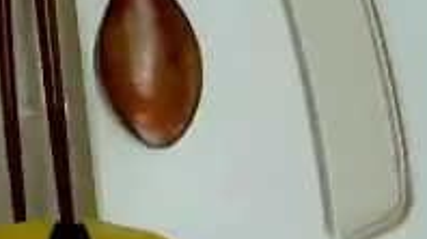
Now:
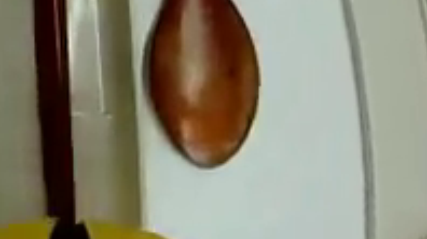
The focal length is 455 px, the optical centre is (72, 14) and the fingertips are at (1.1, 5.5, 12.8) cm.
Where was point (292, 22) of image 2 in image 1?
[233, 15]
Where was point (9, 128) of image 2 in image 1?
out of view
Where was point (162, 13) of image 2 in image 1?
[110, 11]
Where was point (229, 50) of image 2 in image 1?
[173, 41]
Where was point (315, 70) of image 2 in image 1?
[257, 58]
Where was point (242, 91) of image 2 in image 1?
[187, 78]
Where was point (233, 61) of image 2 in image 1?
[177, 51]
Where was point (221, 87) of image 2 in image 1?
[166, 75]
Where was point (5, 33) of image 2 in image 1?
out of view
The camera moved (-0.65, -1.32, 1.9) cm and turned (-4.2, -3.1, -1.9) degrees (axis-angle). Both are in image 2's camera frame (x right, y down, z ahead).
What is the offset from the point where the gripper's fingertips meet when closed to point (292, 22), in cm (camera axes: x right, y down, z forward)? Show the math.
In image 1: (233, 15)
Lens distortion: noticeable, but triangulation still works here
With the camera's turn undone = (233, 15) rotated by (4.2, 3.1, 1.9) degrees = (262, -13)
Parallax in y = -13 − 22 = -35 px
Pixels from centre = -13 − 14 = -27 px
Depth = (focal length × move down − pixels from centre × move ahead) / parallax = (455 × (-1.32) − (-27) × 1.9) / (-35) = (-600.6 − (-51.3)) / (-35) = -549.3 / (-35) = 15.7 cm
Right of the camera ≈ 8.2 cm
Down from the camera ≈ 0.3 cm
From the fingertips = (right, down, depth) − fingertips = (8.2, 0.3, 15.7) − (1.1, 5.5, 12.8) = (7.1, -5.2, 2.9) cm
If I closed now, would that point be between the fingertips? no
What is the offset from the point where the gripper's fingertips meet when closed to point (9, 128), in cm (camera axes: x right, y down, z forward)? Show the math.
In image 1: out of view, so can't triangulate
Depth by eye ≈ 14.2 cm
Right of the camera = (x − centre x) × depth / focal length = (9 − 72) × 14.2 / 455 = -2.0 cm
Down from the camera = (y − centre y) × depth / focal length = (128 − 14) × 14.2 / 455 = 3.6 cm
From the fingertips = (right, down, depth) − fingertips = (-2.0, 3.6, 14.2) − (1.1, 5.5, 12.8) = (-3.1, -1.9, 1.4) cm
If I closed now, would that point be between the fingertips? no
